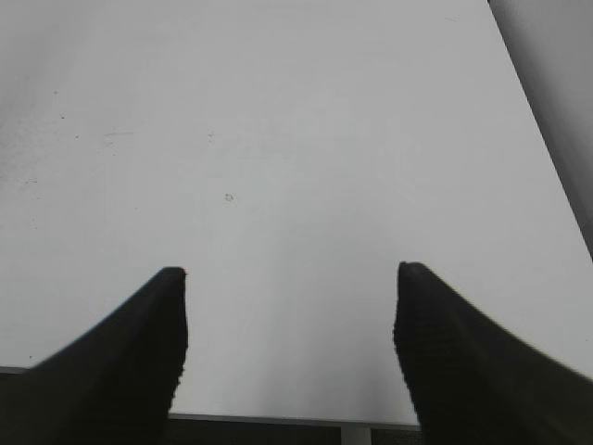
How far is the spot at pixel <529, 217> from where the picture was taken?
40.6 centimeters.
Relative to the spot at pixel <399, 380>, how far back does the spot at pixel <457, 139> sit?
14.2 centimeters.
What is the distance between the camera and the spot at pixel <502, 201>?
41.6 centimeters.
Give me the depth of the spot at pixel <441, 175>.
43.2 centimeters.
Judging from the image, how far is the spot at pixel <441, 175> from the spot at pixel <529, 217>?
8.4 centimeters.
